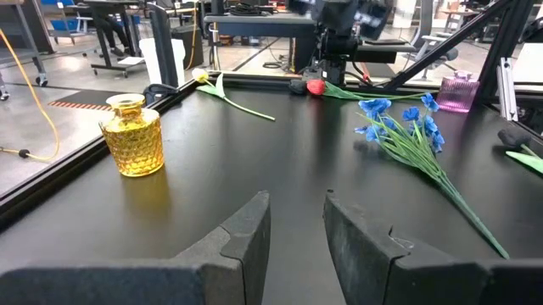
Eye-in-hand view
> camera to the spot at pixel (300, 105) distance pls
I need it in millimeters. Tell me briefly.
It's 628 millimetres away.
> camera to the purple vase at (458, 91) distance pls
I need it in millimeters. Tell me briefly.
It's 604 millimetres away.
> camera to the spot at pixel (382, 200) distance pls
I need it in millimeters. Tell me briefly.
It's 338 millimetres away.
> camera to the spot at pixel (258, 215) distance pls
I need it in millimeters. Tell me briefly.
It's 81 millimetres away.
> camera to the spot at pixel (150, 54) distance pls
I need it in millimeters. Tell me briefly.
It's 3058 millimetres away.
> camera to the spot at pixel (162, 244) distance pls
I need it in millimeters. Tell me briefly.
It's 276 millimetres away.
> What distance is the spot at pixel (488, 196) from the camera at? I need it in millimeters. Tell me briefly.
The spot at pixel (488, 196) sits about 347 millimetres away.
